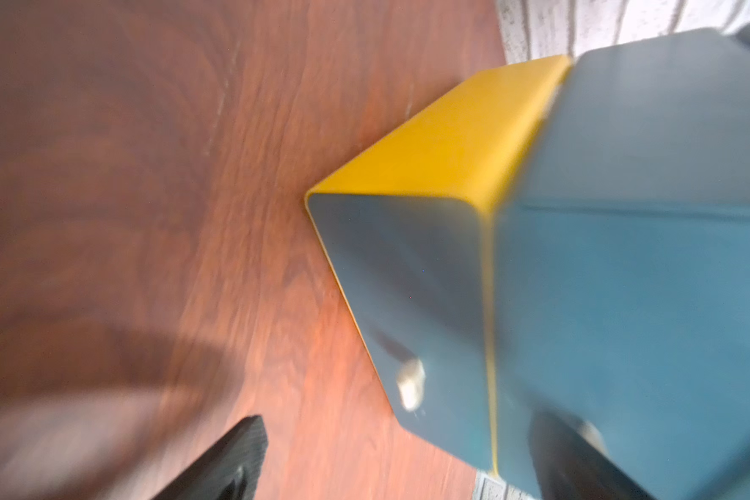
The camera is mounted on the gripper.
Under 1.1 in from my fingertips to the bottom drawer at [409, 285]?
No
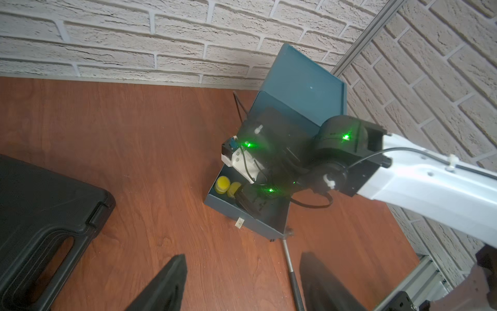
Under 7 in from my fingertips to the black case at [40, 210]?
No
